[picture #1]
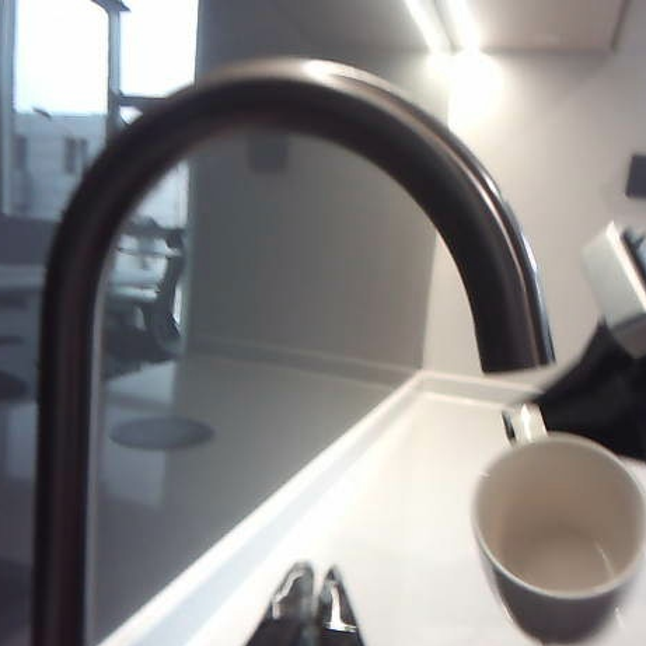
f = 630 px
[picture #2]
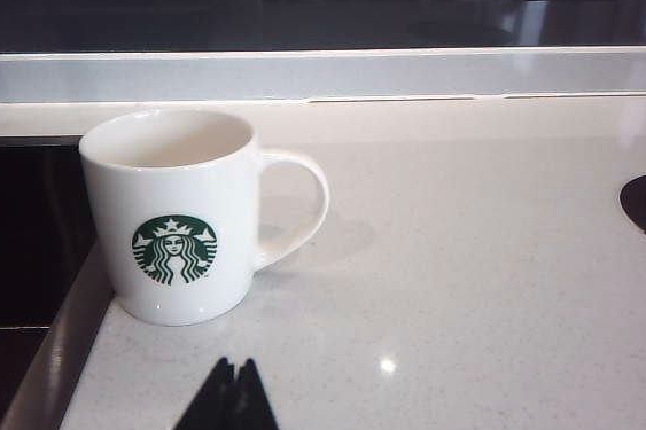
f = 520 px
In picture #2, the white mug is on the left.
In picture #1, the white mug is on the right.
